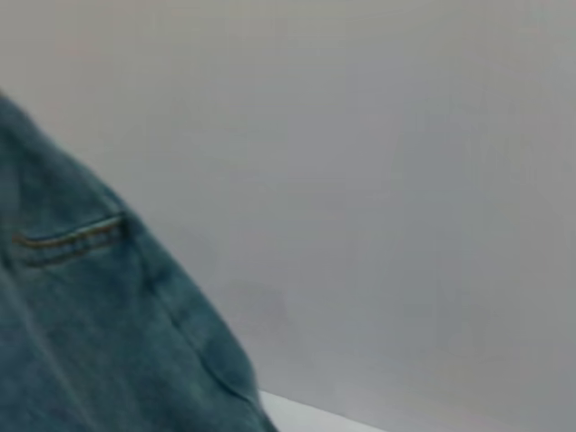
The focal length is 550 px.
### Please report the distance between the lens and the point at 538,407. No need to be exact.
Close to 32 cm.

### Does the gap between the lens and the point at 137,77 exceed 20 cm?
yes

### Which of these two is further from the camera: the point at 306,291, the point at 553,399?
The point at 306,291.

